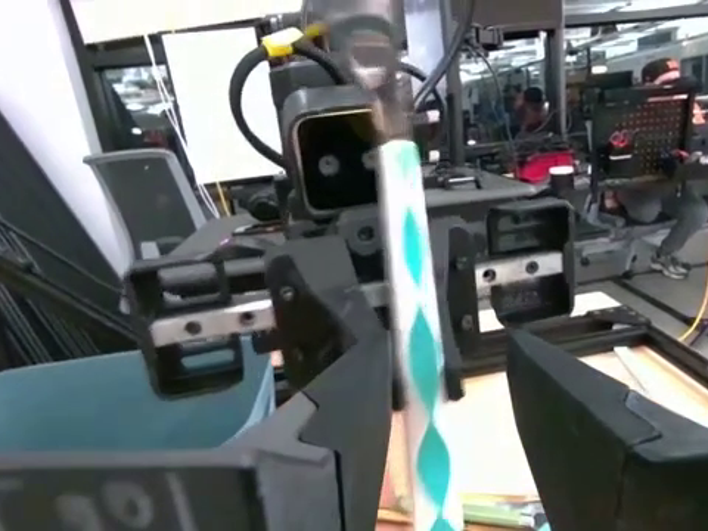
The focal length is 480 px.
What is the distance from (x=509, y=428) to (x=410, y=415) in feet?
1.24

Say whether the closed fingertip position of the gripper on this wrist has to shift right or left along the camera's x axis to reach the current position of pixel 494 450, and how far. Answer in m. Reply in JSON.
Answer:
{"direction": "right", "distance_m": 0.106}

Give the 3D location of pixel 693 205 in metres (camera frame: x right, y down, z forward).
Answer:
(2.041, -0.360, 2.631)

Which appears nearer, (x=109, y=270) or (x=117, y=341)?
(x=117, y=341)

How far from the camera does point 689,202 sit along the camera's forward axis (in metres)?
2.64

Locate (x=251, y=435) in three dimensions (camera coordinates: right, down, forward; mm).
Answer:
(-13, 22, 63)

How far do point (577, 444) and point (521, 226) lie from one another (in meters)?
0.16

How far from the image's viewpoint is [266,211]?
132.1 cm

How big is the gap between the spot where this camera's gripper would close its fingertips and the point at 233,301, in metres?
0.12

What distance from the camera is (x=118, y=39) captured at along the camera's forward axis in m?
3.03

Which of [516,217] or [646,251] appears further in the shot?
[646,251]

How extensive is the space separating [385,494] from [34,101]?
10.455ft

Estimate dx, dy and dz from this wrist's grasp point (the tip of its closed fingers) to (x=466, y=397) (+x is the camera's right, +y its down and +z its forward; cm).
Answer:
(10.1, 12.6, 40.4)

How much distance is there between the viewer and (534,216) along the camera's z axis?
0.21m

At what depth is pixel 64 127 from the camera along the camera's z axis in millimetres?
2935

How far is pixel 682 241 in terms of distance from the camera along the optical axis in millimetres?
2781

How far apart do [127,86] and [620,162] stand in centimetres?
293.5

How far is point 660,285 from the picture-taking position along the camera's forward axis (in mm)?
2743

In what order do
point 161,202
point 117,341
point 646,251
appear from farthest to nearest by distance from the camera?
point 646,251 → point 161,202 → point 117,341

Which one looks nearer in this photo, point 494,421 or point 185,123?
point 494,421

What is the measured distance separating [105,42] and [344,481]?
364.0 cm

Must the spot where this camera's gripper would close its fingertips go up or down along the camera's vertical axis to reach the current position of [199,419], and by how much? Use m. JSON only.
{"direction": "down", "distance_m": 0.127}

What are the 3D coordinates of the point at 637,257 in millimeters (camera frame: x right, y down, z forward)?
(1952, -55, 3066)

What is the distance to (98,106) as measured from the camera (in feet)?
10.34

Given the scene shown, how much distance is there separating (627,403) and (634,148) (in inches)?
90.33

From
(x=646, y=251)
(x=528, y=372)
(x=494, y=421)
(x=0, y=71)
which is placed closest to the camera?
(x=528, y=372)

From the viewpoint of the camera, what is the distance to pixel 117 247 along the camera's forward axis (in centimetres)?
314.7
